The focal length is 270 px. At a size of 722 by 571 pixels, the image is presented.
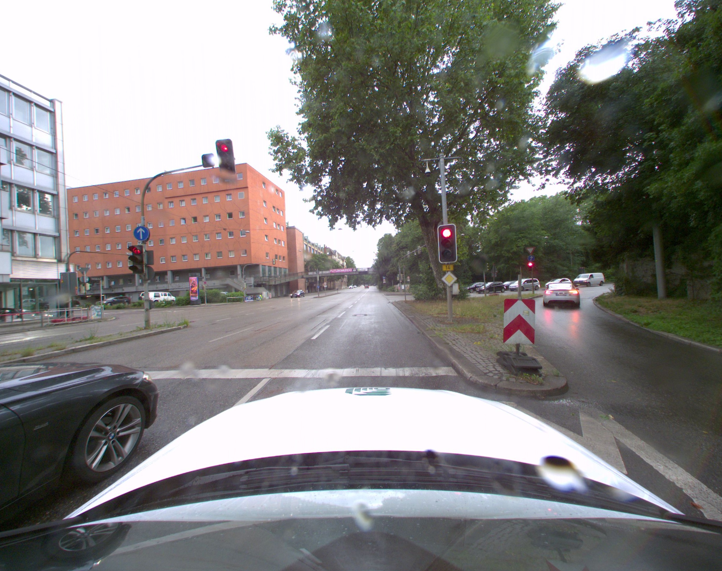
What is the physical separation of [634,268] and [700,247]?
239 inches

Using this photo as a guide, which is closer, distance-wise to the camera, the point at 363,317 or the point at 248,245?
the point at 363,317

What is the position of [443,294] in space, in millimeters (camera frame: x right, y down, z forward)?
(6552, 692, 21790)

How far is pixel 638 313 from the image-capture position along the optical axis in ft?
38.8

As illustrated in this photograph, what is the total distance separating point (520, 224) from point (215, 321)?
57280 mm

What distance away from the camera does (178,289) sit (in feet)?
195

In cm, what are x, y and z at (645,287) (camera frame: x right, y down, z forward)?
(1842, 9, 1767)

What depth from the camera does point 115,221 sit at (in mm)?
62137

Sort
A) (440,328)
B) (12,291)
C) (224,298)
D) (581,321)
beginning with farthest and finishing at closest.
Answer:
(224,298), (12,291), (581,321), (440,328)

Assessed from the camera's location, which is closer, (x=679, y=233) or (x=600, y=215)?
(x=600, y=215)

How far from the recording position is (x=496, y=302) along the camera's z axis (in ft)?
56.9

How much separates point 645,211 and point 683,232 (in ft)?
18.8

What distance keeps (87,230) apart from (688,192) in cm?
9190

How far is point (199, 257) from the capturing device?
58.4 m

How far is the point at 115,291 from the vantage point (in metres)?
61.6

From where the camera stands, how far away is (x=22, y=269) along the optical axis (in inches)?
824

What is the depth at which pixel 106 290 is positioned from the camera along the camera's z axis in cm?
6207

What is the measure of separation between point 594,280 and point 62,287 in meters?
61.9

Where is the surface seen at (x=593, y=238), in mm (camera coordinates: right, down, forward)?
(18691, -3776, 21909)

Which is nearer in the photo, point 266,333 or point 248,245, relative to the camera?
point 266,333

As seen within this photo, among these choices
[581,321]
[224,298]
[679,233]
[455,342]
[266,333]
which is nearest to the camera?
[455,342]

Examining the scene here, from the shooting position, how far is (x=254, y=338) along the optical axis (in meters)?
8.39

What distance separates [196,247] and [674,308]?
223 feet
